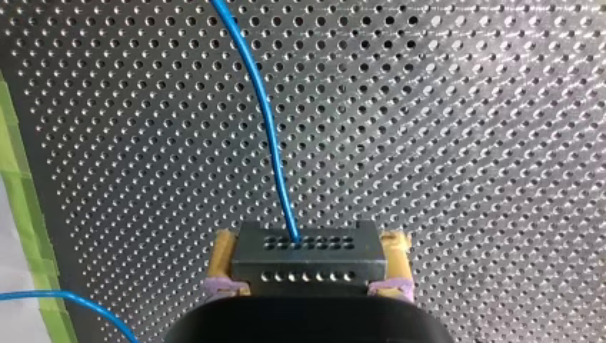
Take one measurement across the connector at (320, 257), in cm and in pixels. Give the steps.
True span ≈ 4.0 cm
Endpoints: (232, 257), (385, 257)
Span in the image = 385 - 232 = 153 px
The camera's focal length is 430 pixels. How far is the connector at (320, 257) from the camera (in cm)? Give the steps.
Distance from the camera = focal length · true span / span in the image = 430 · 4.0 / 153 = 11.2 cm
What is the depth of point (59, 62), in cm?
43.4
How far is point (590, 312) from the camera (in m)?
0.488
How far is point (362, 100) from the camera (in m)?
0.411
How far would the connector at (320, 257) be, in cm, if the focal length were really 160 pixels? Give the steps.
Distance from the camera = focal length · true span / span in the image = 160 · 4.0 / 153 = 4.2 cm
